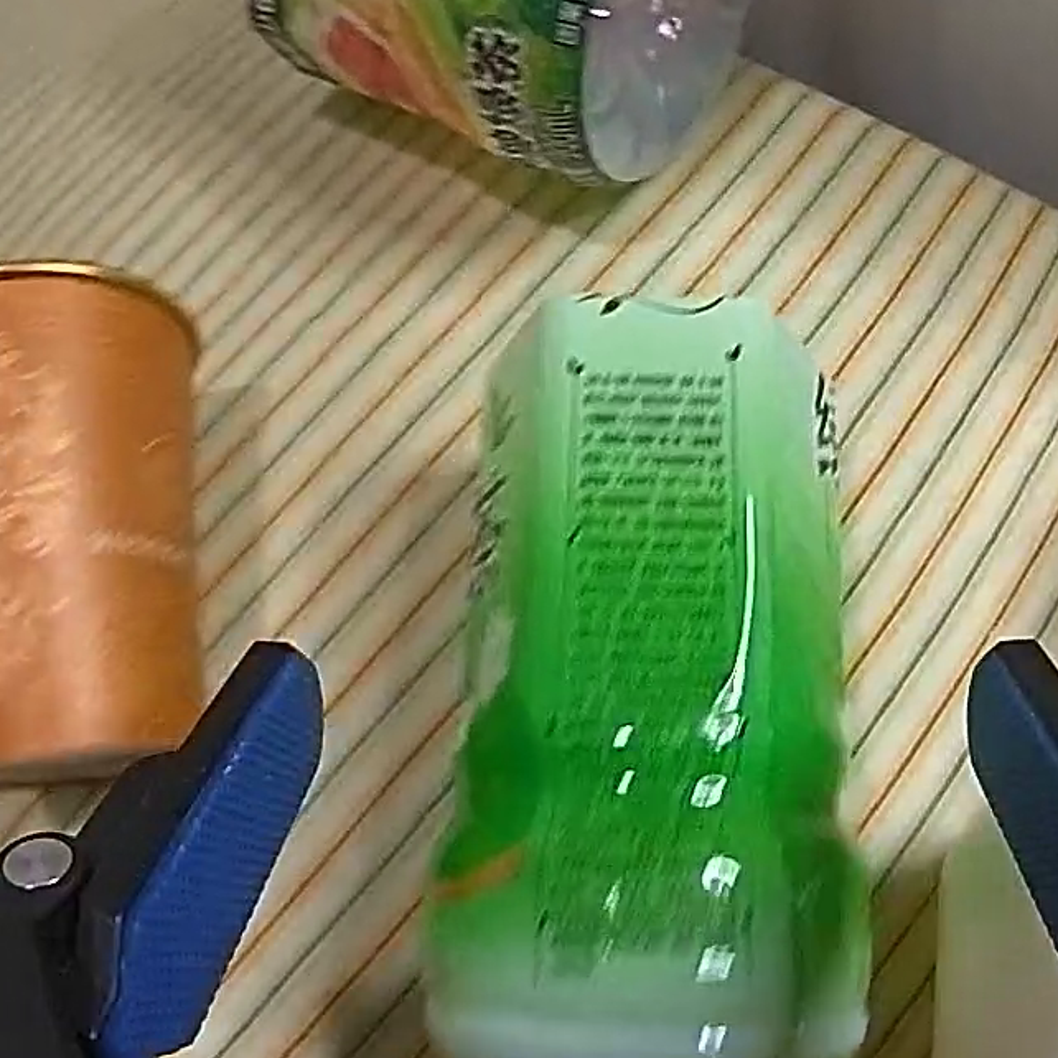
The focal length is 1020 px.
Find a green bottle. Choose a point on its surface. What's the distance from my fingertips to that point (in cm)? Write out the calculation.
Where the fingertips would meet: at (655, 661), depth: about 12.9 cm
Green bottle: at (643, 890), depth: about 11.1 cm
Forward = object depth - fingertip depth = 11.1 - 12.9 = -1.8 cm
Right of the fingertips: about -0.1 cm
Down from the fingertips: about 2.5 cm
Total distance = sqrt(forward^2 + right^2 + down^2) = sqrt((-1.8)^2 + (-0.1)^2 + 2.5^2) = 3.1 cm
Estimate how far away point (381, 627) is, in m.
0.189
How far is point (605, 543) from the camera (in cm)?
13.8
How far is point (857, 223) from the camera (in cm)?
23.2
